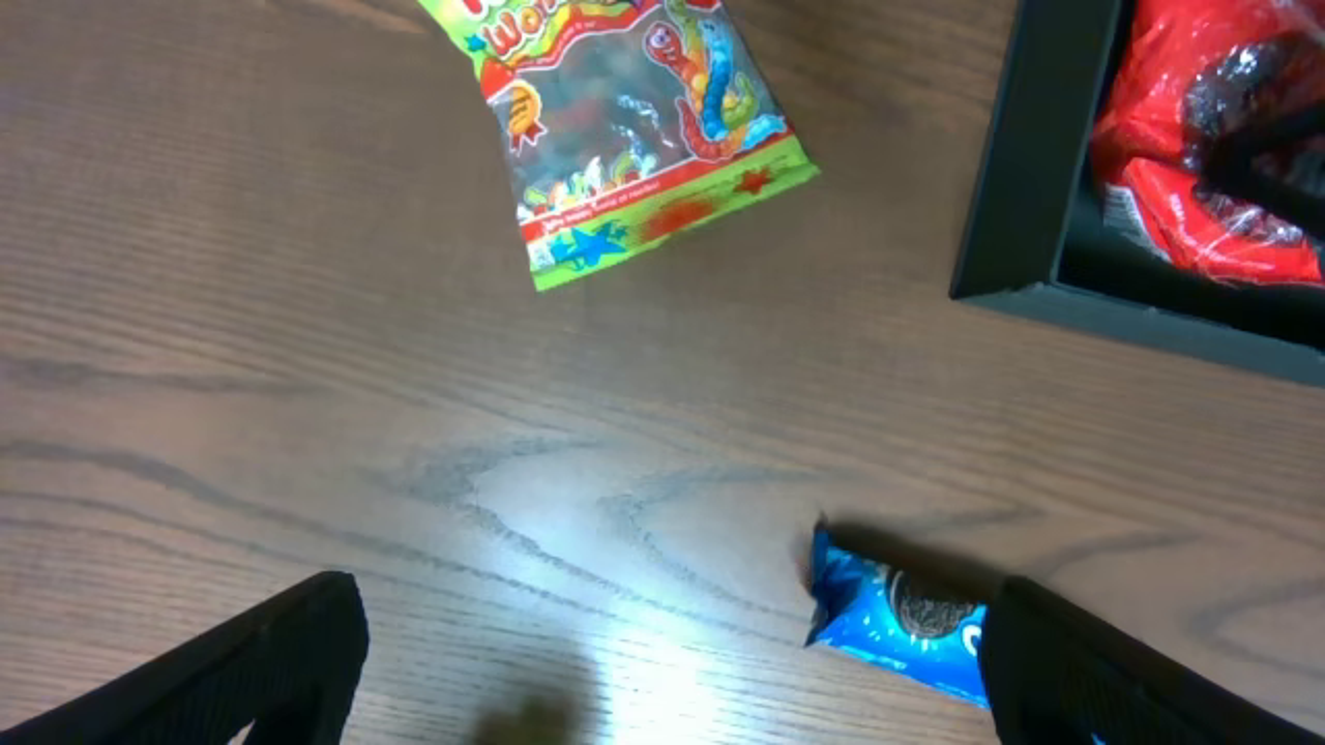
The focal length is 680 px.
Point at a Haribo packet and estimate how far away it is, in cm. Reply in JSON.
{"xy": [651, 143], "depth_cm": 29.9}
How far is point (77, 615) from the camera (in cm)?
33.1
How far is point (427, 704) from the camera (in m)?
0.34
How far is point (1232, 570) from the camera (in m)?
0.34
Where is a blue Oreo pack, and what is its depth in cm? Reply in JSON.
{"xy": [899, 623], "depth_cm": 29.8}
